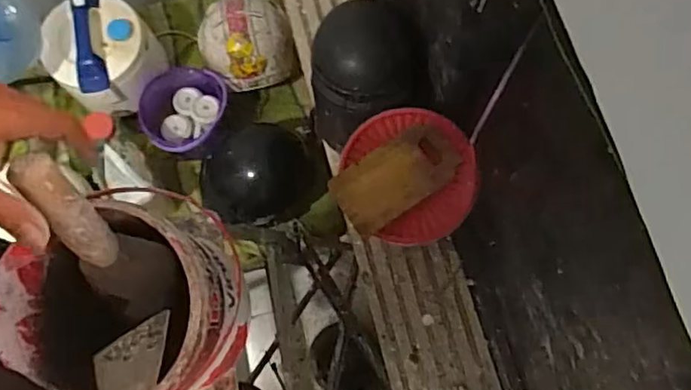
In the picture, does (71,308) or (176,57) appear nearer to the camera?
(71,308)

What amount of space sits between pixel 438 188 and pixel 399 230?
108mm

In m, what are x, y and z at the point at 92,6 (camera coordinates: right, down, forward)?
(-0.647, -0.482, 1.548)

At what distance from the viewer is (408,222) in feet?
3.68

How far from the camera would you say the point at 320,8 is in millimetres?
1551

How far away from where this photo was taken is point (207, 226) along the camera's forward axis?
695mm

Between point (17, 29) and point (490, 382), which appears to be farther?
point (17, 29)

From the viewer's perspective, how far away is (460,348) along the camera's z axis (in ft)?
4.31

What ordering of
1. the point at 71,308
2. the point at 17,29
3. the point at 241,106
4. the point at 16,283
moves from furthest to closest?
the point at 241,106 > the point at 17,29 > the point at 71,308 > the point at 16,283

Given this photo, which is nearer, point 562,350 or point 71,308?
point 71,308

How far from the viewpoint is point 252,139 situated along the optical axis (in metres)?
1.57

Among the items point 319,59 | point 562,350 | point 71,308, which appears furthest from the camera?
point 319,59

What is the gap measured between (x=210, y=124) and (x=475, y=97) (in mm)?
729

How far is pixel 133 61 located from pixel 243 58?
0.919 feet

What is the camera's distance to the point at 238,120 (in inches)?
64.62

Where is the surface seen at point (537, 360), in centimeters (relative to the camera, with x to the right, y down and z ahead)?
(39.0, 33.6, 120.0)

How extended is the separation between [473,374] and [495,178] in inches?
19.78

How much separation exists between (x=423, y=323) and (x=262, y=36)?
84.8 cm

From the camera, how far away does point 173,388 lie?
483mm

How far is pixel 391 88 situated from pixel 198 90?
0.68 metres

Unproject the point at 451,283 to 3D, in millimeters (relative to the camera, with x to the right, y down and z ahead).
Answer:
(241, 200, 1344)

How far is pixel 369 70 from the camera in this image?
4.010ft

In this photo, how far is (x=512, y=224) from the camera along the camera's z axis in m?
1.02
